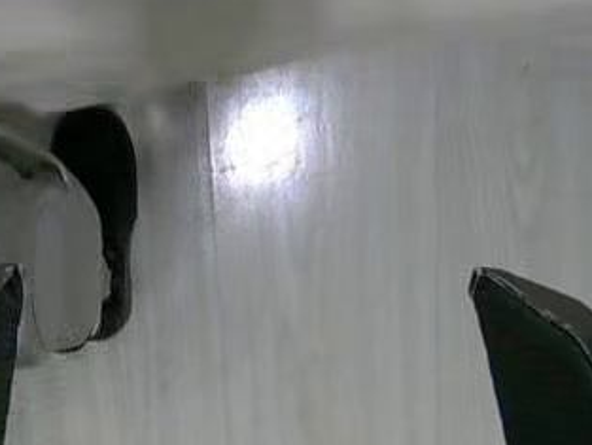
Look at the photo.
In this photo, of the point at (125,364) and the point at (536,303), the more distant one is the point at (125,364).
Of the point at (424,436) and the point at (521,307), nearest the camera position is the point at (521,307).
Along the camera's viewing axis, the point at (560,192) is 66.5 cm out.
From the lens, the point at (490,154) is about 65.2 cm away.
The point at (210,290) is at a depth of 64.5 cm.
